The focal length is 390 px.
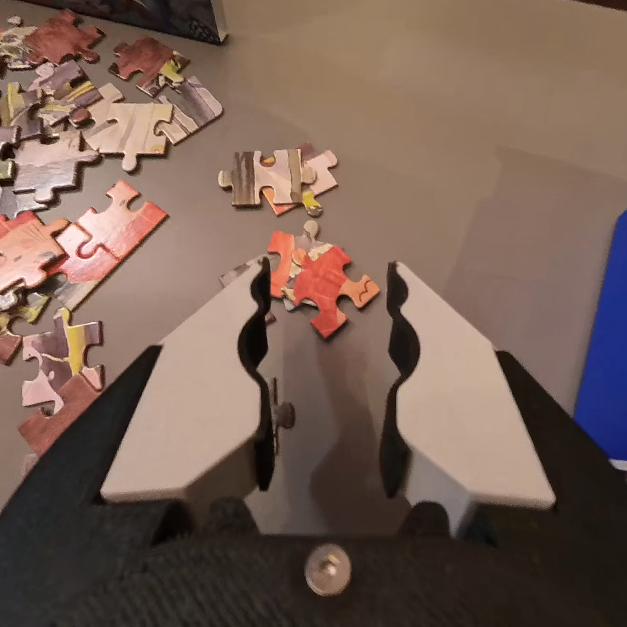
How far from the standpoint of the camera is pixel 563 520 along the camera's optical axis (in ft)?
0.192

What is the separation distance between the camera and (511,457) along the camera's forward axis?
67 mm

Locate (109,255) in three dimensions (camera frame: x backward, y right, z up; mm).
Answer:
(-189, -95, 28)

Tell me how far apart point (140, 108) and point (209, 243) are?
0.290 feet

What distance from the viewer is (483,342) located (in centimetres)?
9.2

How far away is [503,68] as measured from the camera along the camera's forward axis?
0.204 metres

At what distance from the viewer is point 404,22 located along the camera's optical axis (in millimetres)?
218

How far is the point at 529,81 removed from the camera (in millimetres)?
201

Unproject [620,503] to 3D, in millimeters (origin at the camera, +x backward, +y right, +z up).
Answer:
(-60, 49, -30)

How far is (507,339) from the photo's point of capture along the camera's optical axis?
166 mm

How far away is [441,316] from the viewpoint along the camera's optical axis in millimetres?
101

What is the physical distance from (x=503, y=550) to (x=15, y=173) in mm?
253

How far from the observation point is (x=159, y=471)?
0.222 ft

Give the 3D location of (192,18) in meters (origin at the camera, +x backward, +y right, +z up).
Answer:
(-0.211, -0.065, 0.162)

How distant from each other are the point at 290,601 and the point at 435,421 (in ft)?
0.128
